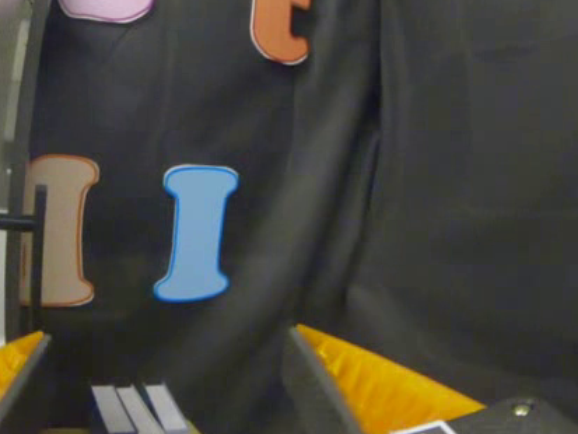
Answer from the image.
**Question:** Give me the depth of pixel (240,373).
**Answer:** 1.002 m

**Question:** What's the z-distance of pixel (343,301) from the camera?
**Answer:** 1.086 m

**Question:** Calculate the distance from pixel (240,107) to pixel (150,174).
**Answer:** 0.258 m

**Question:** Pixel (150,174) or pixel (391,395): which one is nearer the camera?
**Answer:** pixel (391,395)

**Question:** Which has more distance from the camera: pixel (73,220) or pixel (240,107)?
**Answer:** pixel (240,107)

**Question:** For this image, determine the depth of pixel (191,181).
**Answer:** 0.897 m

